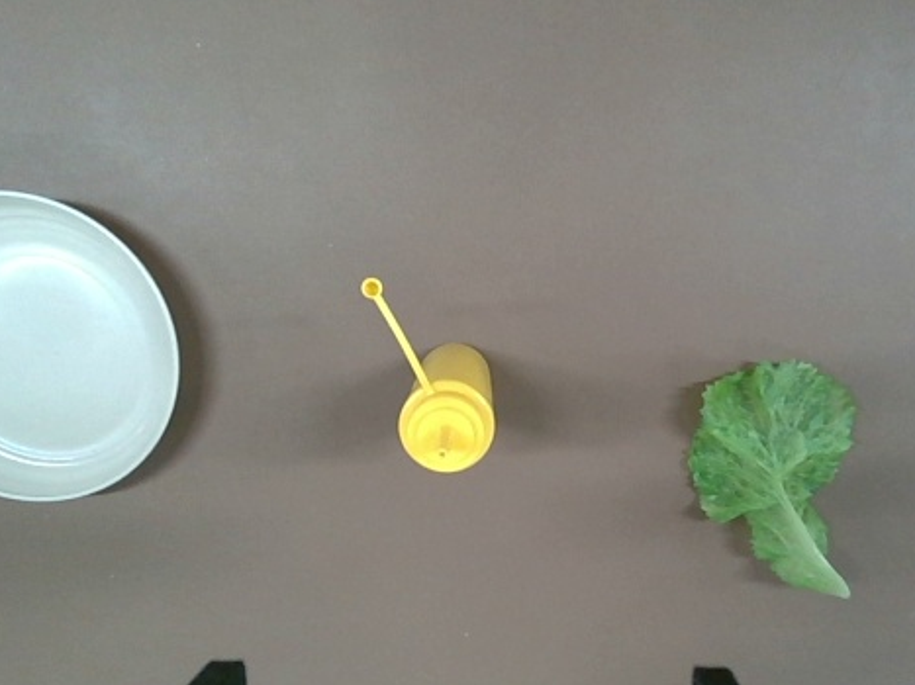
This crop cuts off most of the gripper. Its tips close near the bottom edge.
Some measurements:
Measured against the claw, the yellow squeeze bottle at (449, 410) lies left.
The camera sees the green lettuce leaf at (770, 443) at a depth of 51 cm.
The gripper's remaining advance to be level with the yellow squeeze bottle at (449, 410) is 21 cm.
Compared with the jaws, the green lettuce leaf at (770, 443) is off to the right.
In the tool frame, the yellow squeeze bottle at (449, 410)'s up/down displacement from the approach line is 4 cm up.
